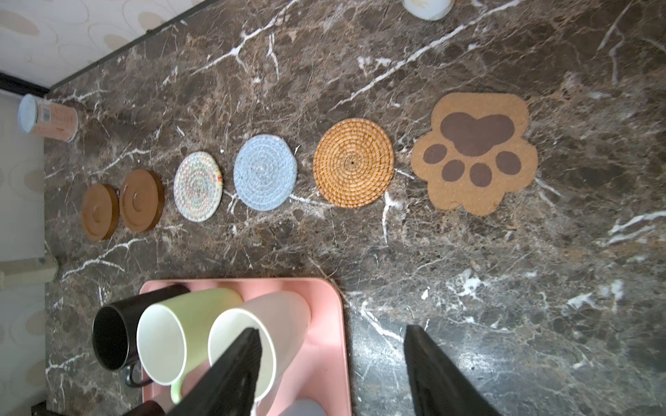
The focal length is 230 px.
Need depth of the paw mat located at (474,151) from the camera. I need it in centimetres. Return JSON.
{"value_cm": 24.8}
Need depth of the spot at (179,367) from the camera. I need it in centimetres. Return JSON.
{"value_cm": 27.3}
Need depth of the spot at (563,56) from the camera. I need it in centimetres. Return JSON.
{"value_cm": 22.9}
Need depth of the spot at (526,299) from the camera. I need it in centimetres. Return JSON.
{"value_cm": 23.4}
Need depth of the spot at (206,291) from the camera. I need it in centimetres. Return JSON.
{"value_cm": 31.7}
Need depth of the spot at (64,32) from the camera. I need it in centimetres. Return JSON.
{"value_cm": 47.3}
